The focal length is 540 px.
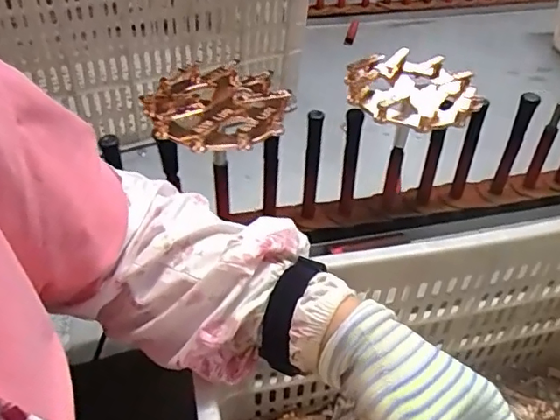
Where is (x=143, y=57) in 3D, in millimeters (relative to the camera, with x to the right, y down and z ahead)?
(-178, -199, 703)

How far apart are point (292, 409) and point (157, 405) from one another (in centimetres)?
15.9

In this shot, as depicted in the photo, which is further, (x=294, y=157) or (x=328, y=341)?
(x=294, y=157)

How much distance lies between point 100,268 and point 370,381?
0.598ft

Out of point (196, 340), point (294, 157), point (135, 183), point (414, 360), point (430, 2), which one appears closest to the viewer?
point (414, 360)

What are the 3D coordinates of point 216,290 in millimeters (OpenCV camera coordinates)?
(-43, 54, 364)

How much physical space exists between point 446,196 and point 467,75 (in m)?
0.18

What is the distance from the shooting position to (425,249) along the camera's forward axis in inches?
20.07

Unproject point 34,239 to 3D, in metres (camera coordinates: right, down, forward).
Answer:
(-0.134, 0.016, 0.295)

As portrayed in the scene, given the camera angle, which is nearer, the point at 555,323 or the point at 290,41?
the point at 555,323

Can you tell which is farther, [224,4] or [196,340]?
[224,4]

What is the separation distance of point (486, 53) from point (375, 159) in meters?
0.41

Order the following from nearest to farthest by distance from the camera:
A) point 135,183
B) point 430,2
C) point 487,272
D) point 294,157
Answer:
1. point 135,183
2. point 487,272
3. point 294,157
4. point 430,2

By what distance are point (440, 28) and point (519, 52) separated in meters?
0.17

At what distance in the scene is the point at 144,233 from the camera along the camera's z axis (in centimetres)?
38.3

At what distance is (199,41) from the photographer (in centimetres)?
74.2

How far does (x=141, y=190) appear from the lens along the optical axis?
41.9 cm

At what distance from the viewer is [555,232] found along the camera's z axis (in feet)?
1.75

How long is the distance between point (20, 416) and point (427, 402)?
0.21m

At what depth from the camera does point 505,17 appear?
1260 millimetres

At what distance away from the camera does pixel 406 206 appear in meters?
0.68

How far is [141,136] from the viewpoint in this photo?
0.79 metres

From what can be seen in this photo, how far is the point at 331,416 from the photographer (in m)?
0.63
